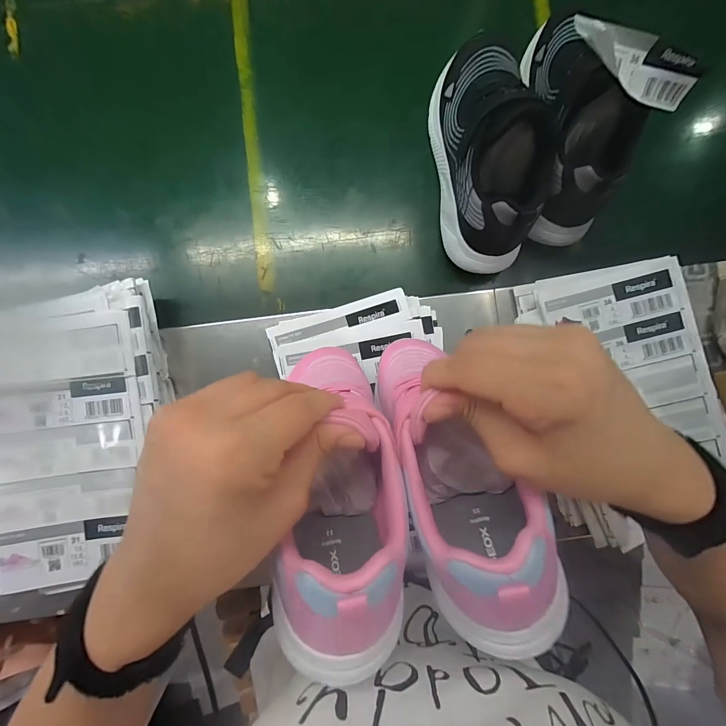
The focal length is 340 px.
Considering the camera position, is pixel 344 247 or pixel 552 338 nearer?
pixel 552 338

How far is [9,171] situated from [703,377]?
75.5 cm

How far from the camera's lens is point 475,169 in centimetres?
30.6

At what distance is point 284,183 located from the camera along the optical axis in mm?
380

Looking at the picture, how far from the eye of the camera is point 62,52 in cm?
38.1

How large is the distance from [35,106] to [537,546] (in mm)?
618

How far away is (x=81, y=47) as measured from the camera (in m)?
0.38

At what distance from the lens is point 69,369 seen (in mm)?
304

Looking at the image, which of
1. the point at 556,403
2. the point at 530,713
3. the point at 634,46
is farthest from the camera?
the point at 634,46

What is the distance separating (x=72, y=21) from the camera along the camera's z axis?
38.0 cm

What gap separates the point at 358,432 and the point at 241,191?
340 millimetres

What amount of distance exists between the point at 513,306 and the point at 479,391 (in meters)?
0.23

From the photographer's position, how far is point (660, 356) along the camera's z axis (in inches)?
13.22

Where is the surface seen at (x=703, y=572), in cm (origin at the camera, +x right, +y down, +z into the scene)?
(23.2, 14.2, 22.9)

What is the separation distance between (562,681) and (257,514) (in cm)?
21.2

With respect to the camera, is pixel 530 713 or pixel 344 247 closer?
pixel 530 713

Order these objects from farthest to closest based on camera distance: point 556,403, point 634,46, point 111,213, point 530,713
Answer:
point 111,213 → point 634,46 → point 530,713 → point 556,403

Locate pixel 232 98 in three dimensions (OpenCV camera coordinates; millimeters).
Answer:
(-151, -306, 389)

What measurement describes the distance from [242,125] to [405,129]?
7.32 inches

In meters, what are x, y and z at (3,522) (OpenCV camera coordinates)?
(-0.311, 0.138, 0.292)

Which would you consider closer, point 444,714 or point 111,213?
point 444,714

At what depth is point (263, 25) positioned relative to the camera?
39.6 cm

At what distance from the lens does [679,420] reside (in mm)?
338
